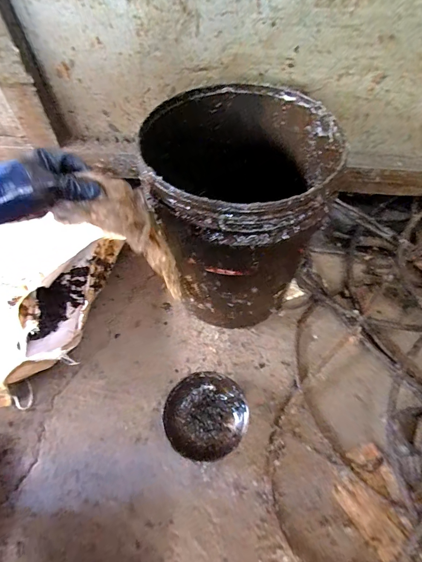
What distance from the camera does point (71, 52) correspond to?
65.1 cm

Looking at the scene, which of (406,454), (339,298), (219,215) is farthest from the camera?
(339,298)

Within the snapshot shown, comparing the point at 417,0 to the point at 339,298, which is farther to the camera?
the point at 339,298

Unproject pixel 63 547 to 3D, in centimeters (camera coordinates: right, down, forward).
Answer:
(-23.0, 41.6, 51.4)

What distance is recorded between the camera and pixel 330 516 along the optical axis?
0.53 meters

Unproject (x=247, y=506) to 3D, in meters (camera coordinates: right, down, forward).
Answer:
(0.060, 0.367, 0.536)

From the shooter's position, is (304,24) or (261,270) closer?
(261,270)

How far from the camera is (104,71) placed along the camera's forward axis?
2.221 ft

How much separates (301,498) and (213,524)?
0.15m

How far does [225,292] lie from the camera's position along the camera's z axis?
572 millimetres

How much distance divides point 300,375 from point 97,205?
1.605 feet

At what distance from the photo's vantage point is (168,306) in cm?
74.8

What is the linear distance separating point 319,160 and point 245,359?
0.40m

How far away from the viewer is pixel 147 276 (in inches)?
31.63

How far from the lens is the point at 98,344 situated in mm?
700

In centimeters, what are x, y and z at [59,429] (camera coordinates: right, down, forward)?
(-28.4, 27.8, 61.5)

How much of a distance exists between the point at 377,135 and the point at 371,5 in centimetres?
25.8

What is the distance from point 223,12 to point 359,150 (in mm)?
417

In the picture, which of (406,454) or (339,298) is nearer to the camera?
(406,454)

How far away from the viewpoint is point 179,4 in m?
0.57

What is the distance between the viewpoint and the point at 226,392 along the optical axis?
0.61 meters

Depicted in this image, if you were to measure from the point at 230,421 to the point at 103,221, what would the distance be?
0.41 metres

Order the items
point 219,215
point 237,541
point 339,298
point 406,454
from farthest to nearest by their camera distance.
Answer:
point 339,298 > point 406,454 > point 237,541 > point 219,215
